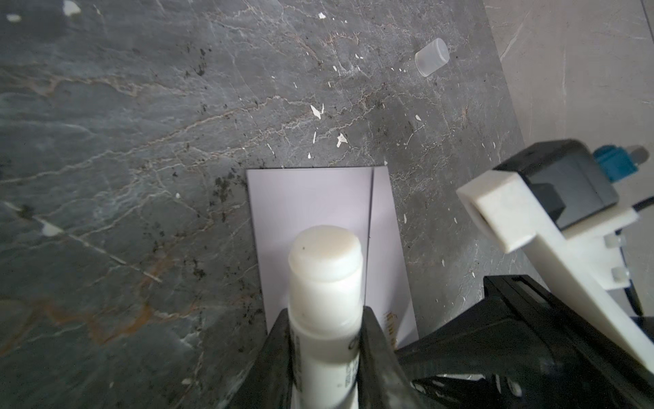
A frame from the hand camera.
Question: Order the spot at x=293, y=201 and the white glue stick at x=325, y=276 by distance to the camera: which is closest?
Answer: the white glue stick at x=325, y=276

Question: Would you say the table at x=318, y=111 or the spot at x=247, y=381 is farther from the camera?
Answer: the table at x=318, y=111

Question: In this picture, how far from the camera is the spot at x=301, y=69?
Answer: 14.9cm

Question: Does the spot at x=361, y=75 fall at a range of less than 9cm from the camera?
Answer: nope

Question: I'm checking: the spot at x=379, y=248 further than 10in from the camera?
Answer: nope

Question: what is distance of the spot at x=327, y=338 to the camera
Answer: 6.6cm

